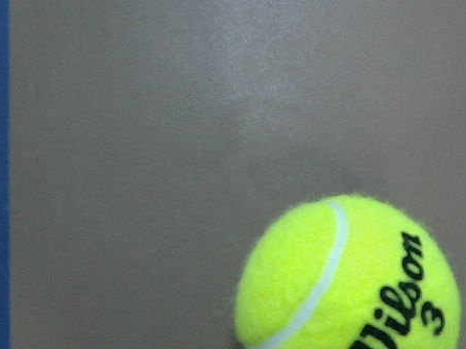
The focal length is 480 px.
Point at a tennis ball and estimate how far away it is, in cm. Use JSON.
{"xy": [348, 283], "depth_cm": 12.2}
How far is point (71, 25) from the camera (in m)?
0.22
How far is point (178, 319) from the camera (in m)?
0.19
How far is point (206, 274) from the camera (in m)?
0.20
